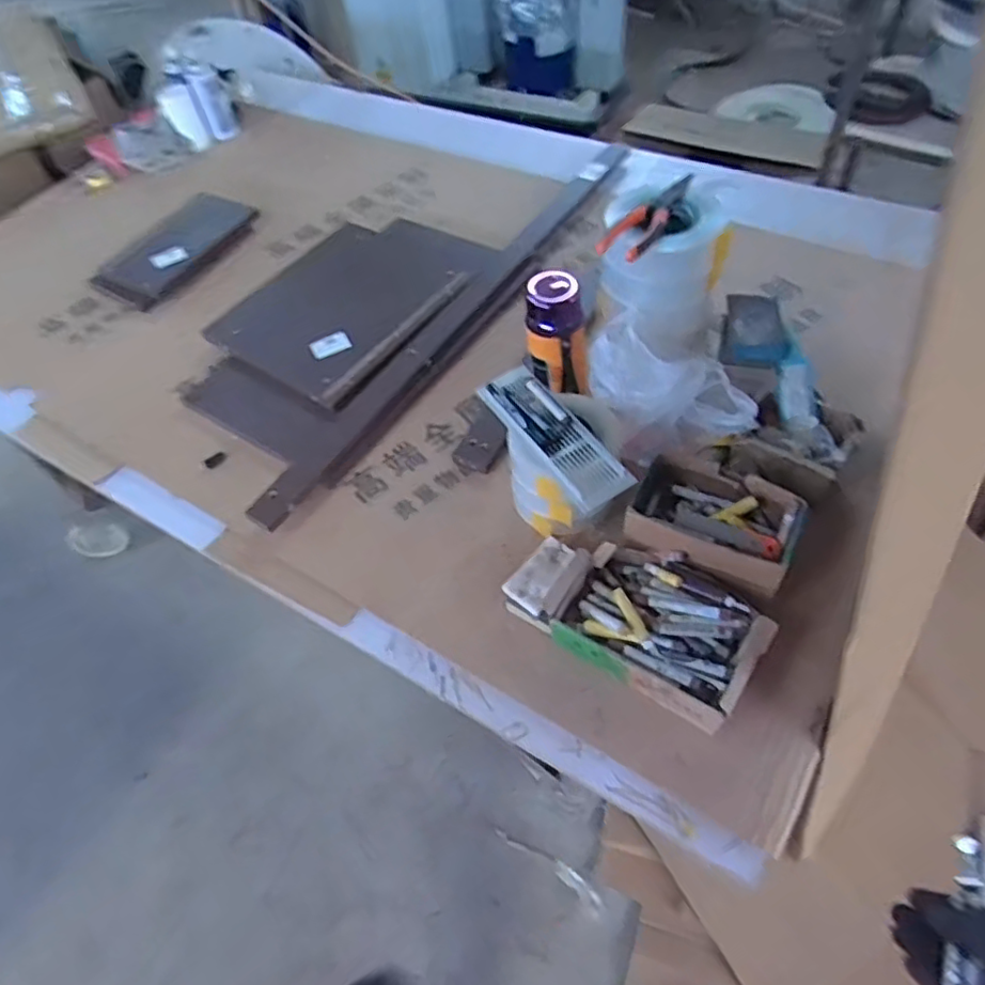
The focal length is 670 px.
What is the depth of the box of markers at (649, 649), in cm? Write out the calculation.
Opposite edges: (582, 578), (751, 678)
Real span: about 23.3 cm
Span in the image = sqrt((751 - 582)^2 + (678 - 578)^2) = 196 px
Distance = focal length * real span / span in the image = 670 * 23.3 / 196 = 79.6 cm
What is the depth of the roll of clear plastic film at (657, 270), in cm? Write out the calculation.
Opposite edges: (674, 182), (674, 359)
Real span: about 22.6 cm
Span in the image = 359 - 182 = 177 px
Distance = focal length * real span / span in the image = 670 * 22.6 / 177 = 85.5 cm
